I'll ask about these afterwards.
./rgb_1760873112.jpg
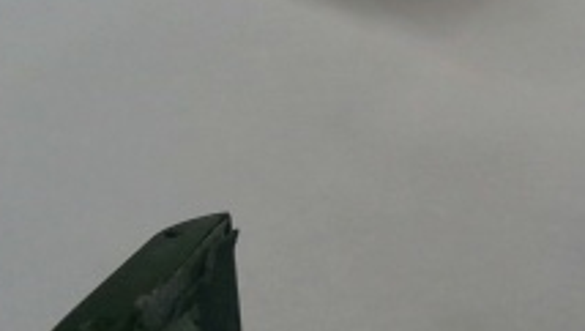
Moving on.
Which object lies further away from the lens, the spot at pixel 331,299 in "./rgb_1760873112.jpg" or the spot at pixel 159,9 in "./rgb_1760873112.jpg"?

That's the spot at pixel 159,9 in "./rgb_1760873112.jpg".

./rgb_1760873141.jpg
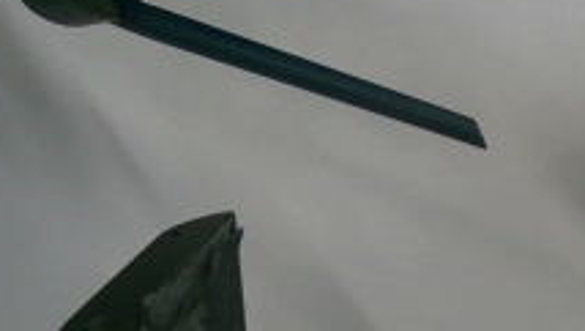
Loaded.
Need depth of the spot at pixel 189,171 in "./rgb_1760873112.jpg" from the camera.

It's about 18.9 centimetres away.

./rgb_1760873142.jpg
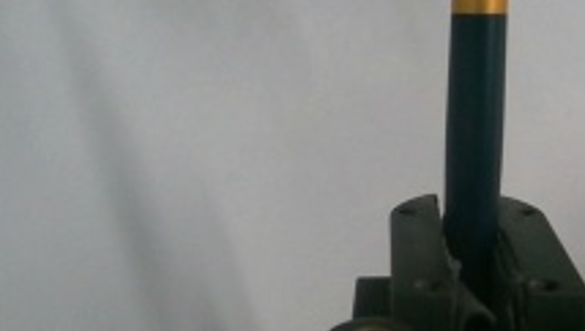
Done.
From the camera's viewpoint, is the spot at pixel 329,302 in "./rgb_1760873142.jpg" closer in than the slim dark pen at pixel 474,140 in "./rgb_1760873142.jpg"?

No

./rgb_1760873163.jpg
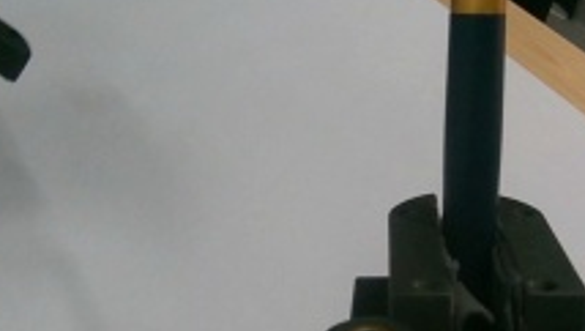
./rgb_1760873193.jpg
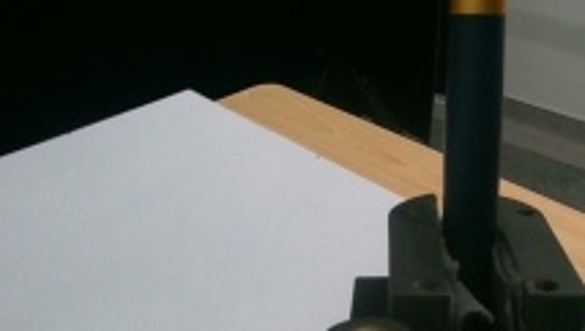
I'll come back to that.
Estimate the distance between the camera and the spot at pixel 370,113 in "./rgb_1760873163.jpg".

Close to 37.9 centimetres.

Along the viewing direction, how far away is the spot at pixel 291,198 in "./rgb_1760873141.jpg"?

Approximately 20.4 centimetres.

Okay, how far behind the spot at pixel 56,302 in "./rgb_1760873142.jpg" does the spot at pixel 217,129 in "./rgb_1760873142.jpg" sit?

The spot at pixel 217,129 in "./rgb_1760873142.jpg" is 3.4 centimetres farther back.

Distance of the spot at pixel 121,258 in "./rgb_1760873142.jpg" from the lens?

The depth is 16.9 centimetres.

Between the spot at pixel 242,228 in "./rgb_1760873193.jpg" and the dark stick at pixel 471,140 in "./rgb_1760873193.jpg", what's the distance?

35.2 centimetres or so.

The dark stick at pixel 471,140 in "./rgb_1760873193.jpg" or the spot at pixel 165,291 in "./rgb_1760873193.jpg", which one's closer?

The nearer one is the dark stick at pixel 471,140 in "./rgb_1760873193.jpg".

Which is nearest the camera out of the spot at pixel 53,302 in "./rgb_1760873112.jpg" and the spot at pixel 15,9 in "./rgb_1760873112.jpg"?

The spot at pixel 53,302 in "./rgb_1760873112.jpg".

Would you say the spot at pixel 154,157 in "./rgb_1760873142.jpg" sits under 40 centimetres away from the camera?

Yes

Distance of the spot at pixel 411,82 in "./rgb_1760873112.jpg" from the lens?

Estimated at 20.0 centimetres.

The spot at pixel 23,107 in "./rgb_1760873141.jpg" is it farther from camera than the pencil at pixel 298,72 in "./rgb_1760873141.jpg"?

Yes

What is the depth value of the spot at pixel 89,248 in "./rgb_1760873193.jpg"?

The spot at pixel 89,248 in "./rgb_1760873193.jpg" sits about 43.0 centimetres away.

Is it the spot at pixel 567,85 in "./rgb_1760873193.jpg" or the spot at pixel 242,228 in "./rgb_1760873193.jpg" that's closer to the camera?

Looks like the spot at pixel 242,228 in "./rgb_1760873193.jpg".

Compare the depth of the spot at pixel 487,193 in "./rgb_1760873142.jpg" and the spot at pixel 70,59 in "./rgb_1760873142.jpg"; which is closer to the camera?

The spot at pixel 487,193 in "./rgb_1760873142.jpg", by the look of it.

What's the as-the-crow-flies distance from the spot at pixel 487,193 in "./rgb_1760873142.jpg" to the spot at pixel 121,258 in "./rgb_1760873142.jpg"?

11.3 centimetres or so.

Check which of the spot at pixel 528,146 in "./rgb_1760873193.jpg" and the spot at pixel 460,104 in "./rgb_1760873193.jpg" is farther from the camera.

The spot at pixel 528,146 in "./rgb_1760873193.jpg" is more distant.

